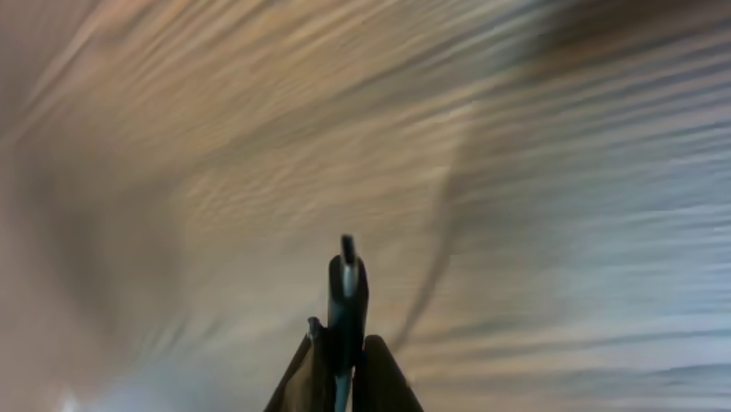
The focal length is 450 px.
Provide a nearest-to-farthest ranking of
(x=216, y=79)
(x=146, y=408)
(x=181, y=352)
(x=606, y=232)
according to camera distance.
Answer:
(x=606, y=232) < (x=216, y=79) < (x=181, y=352) < (x=146, y=408)

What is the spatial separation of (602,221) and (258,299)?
0.552ft

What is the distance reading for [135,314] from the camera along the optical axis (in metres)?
0.335

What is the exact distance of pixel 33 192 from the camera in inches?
12.62

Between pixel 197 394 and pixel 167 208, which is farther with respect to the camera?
pixel 197 394

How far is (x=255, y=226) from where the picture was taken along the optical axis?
0.200m

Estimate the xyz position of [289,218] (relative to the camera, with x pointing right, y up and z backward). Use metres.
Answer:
(-0.031, -0.005, -0.185)

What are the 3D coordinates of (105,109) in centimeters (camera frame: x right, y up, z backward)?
(-12.9, 4.8, -21.7)

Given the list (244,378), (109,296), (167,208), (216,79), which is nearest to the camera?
(216,79)

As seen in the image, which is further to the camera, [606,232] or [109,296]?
[109,296]

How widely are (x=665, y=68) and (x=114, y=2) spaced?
0.190 meters

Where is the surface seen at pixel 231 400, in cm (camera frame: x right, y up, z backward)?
(-9.5, -13.7, -31.8)

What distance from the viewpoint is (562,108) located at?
110 mm

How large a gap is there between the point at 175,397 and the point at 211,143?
293 millimetres

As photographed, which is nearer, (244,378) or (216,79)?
(216,79)

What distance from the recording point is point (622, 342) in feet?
0.439

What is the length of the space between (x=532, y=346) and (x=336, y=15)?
4.86 inches

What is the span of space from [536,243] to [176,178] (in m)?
0.165

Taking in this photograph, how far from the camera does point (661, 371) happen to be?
13.2 centimetres

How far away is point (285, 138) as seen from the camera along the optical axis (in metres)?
0.163

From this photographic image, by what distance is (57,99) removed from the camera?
0.237m

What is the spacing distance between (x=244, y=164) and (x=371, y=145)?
0.211 ft

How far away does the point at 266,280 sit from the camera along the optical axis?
217 millimetres
